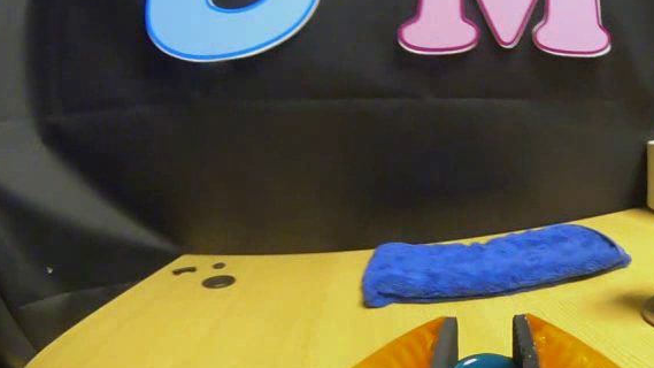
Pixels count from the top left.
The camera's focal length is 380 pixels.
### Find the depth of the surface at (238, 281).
56 centimetres

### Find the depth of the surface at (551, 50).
46 centimetres

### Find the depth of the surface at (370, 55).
50 centimetres

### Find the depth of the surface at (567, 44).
45 centimetres

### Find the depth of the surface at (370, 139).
55 centimetres

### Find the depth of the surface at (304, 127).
55 centimetres

